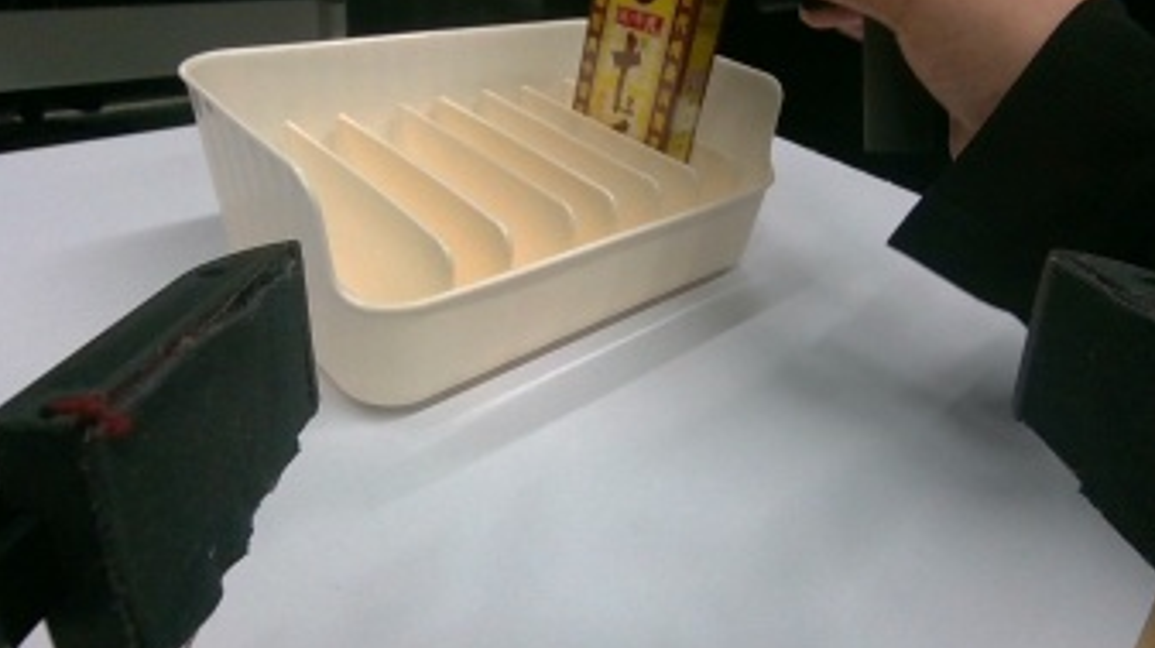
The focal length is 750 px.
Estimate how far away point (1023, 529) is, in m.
0.249
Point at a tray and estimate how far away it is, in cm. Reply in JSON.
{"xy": [491, 224], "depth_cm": 26.0}
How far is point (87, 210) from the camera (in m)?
0.352
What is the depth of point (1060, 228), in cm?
22.2
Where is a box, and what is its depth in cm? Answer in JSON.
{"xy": [659, 1], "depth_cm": 32.1}
